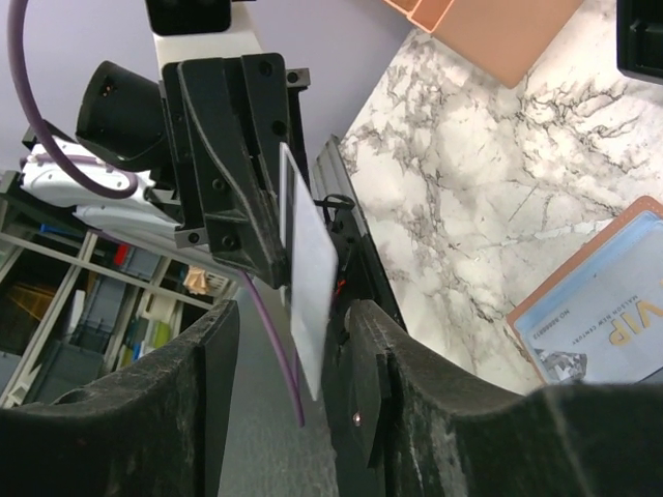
<question>Say whether point (452, 152) sits closer to the lens than point (384, 129) does. True or false?</question>
<answer>true</answer>
<question>How much deeper does point (356, 123) sit in the image than point (651, 371)? Roughly is fine.</question>
<answer>Behind point (651, 371), at a greater camera distance, sits point (356, 123), by 0.47 m.</answer>
<question>I need to know: is point (153, 434) nearer the camera than point (96, 28) is? True or false?</question>
<answer>true</answer>
<question>How far does point (171, 107) lie from the point of view of this shot? Roughly is fine.</question>
<answer>The scene depth at point (171, 107) is 0.22 m.</answer>
